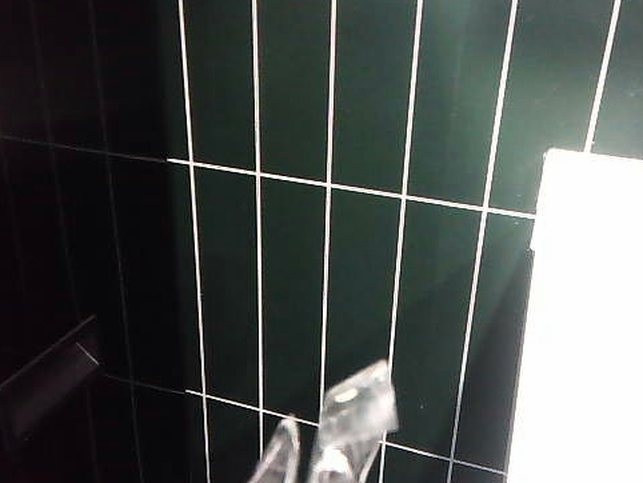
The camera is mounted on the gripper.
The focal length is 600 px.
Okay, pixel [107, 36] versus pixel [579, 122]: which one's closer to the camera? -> Pixel [579, 122].
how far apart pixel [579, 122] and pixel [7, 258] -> Around 66.2cm.
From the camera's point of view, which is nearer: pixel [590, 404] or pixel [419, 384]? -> Pixel [590, 404].
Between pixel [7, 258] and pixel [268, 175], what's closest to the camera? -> Pixel [268, 175].
